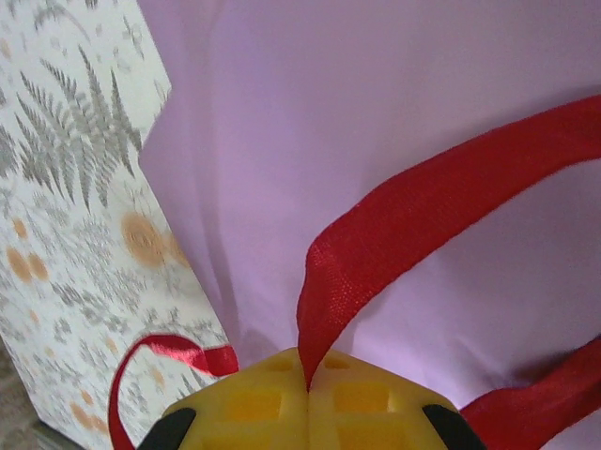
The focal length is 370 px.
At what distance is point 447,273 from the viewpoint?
0.471 ft

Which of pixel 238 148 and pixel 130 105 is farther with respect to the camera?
pixel 130 105

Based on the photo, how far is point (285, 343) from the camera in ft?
0.691

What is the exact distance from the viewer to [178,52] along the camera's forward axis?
0.577ft

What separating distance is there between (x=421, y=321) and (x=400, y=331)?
0.039 feet

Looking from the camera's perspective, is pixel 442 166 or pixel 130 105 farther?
pixel 130 105

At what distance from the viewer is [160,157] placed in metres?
0.208

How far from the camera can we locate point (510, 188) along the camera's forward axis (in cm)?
11.7

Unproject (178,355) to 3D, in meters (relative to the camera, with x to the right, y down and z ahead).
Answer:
(-0.091, 0.096, 0.267)

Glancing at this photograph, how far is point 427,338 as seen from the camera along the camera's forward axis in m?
0.159

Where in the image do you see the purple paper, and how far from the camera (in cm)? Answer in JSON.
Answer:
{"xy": [376, 95], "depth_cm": 13.8}

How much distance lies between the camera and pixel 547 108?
11.2 cm

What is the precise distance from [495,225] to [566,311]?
40 millimetres

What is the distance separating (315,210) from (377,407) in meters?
0.106

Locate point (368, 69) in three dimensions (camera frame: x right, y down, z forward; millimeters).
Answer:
(24, -58, 136)

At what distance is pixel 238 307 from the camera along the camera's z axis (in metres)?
0.221

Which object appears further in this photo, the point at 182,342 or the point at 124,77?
the point at 182,342

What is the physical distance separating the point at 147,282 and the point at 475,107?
23.3 cm
